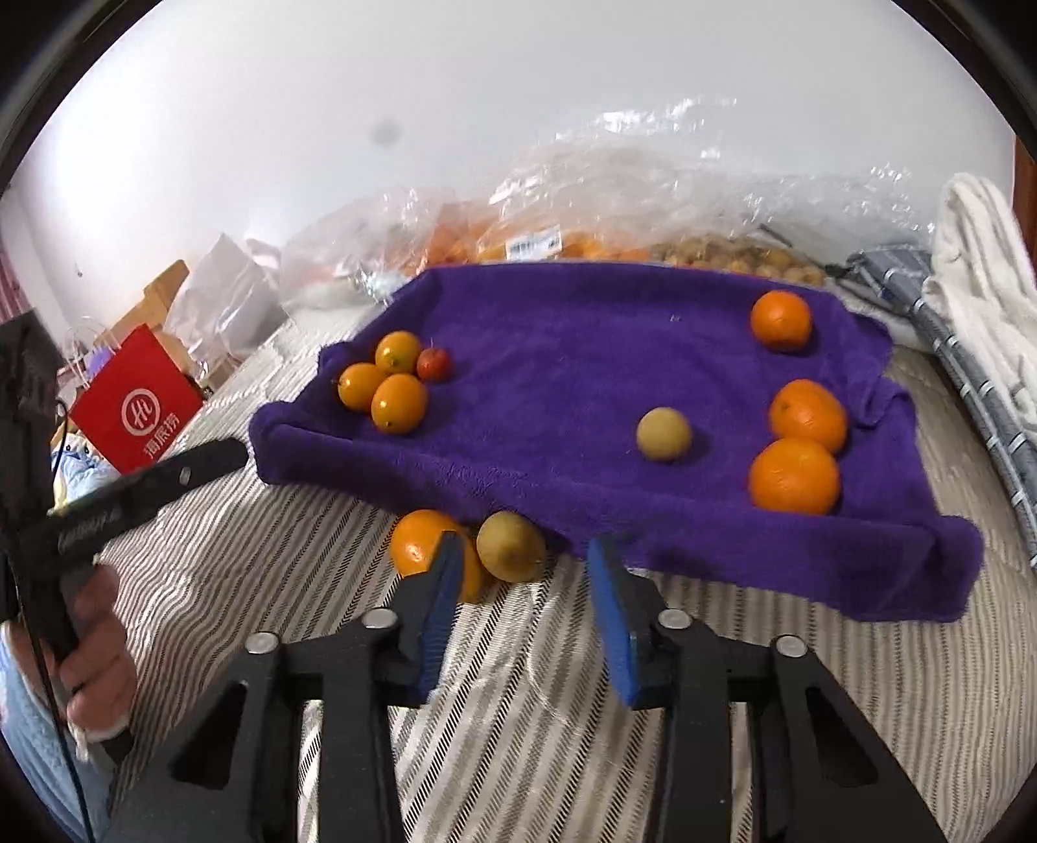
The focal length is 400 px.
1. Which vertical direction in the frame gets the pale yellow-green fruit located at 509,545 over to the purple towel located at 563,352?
Up.
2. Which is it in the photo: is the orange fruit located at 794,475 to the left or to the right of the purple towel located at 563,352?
Right.
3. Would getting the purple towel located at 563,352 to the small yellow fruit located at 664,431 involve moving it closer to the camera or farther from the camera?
Closer.
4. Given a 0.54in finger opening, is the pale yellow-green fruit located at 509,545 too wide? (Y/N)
Y.
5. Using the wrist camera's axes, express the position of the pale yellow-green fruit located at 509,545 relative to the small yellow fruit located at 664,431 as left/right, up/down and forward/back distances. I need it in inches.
Left by 2.6in, then down by 1.7in, then back by 0.9in.
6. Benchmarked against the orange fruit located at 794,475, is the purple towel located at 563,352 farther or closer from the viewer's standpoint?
Farther.
